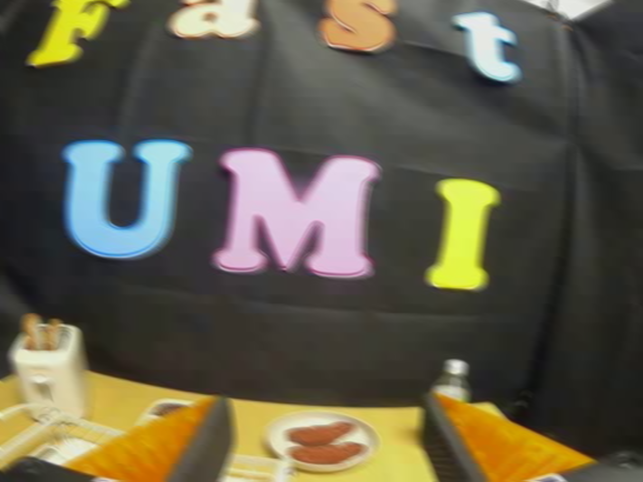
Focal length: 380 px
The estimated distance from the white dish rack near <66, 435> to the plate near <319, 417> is 489 millimetres.
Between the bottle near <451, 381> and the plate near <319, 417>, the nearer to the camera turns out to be the bottle.
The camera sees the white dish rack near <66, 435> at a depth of 474 millimetres.
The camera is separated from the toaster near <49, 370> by 488 millimetres.
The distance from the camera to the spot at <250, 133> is 826 millimetres.
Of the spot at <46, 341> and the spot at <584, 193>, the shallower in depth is the spot at <46, 341>.
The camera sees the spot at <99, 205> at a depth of 779 millimetres.
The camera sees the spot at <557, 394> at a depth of 854 millimetres.
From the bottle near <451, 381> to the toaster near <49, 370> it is 675 millimetres.
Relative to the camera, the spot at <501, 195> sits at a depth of 900 millimetres.
